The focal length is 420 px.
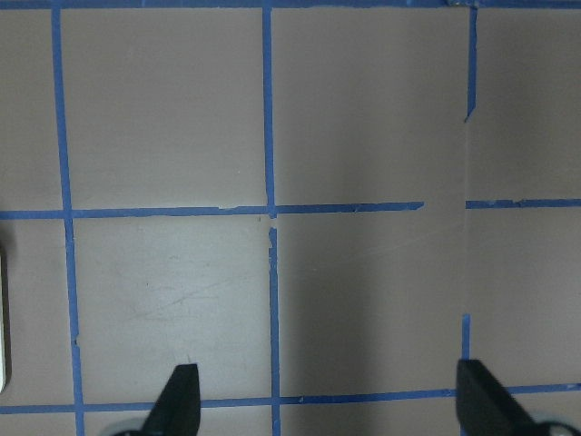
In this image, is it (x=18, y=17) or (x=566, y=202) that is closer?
(x=18, y=17)

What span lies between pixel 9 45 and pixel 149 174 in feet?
0.692

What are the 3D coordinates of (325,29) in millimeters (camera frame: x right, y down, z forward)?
(38, -220, 487)

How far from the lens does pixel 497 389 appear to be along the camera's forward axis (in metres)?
0.122

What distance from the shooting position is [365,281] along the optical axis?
1.689 feet

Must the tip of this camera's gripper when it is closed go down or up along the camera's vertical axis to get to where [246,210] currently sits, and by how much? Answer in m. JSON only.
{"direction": "up", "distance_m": 0.069}

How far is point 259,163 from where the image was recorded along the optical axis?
49.7 centimetres

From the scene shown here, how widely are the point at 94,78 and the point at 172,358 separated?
0.342 m

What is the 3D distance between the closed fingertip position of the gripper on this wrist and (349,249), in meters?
0.356

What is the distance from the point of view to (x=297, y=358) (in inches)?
20.46

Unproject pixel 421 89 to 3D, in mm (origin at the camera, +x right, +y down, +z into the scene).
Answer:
(152, -154, 498)

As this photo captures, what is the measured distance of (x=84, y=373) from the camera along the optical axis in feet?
1.673

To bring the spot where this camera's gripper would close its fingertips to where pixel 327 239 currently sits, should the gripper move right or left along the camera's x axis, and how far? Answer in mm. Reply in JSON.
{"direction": "right", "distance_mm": 29}

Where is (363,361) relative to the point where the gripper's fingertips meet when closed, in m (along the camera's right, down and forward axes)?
(0.075, 0.119, 0.363)

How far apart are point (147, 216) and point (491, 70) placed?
0.443 metres

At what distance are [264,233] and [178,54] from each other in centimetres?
22.9

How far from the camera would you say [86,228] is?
19.50 inches

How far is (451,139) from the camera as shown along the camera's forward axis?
0.505 metres

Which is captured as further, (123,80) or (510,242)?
(510,242)

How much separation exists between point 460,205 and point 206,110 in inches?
12.77

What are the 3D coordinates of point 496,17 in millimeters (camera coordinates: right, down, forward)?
(239, -238, 494)

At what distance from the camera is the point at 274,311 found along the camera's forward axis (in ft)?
1.685

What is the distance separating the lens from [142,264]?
50.2 centimetres

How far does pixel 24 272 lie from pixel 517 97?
0.624 metres
